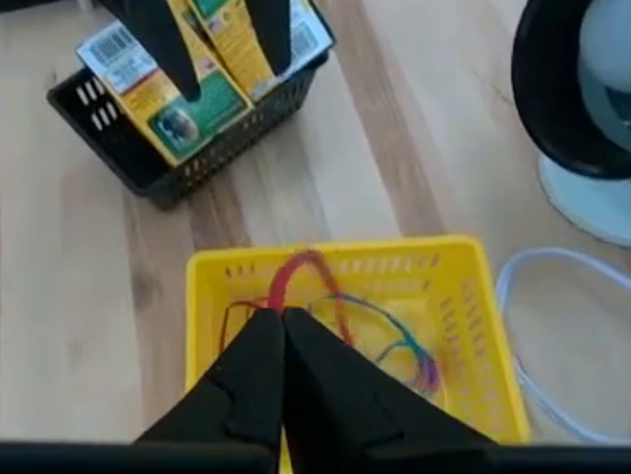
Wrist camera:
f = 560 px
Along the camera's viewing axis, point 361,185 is 38.2 cm out.
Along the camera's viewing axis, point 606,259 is 36.5 cm out.
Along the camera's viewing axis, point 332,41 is 34.7 cm out.
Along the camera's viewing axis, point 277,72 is 19.4 cm out.
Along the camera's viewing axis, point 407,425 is 6.4 cm out.
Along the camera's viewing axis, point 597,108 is 30.9 cm out.
